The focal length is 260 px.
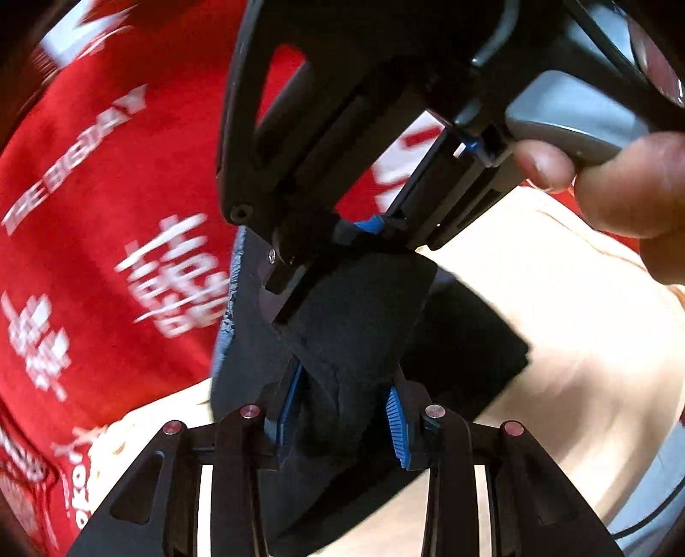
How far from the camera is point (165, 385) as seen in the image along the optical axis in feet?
1.187

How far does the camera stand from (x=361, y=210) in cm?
31.0

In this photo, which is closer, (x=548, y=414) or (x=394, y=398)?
(x=394, y=398)

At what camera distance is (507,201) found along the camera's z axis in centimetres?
35.6

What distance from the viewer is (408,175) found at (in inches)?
11.88

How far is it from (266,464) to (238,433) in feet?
0.045

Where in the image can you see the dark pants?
(364,308)

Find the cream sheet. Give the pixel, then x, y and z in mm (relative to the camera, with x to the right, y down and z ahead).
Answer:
(557, 342), at (234, 56, 215)

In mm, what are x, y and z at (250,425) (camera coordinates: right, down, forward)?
(-28, 41, 69)

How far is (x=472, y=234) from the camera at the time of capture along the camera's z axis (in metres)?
0.341

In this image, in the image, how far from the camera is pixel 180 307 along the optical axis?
304 mm

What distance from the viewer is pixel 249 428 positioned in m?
0.068

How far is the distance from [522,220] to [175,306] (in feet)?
1.680

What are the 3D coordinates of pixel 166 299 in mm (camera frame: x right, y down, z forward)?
(-231, 12, 289)

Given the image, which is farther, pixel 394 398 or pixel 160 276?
pixel 160 276

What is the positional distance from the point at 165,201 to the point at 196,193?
0.039 metres

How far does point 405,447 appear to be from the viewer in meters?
0.070

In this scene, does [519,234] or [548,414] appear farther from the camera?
[519,234]

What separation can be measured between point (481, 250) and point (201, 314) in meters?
0.391
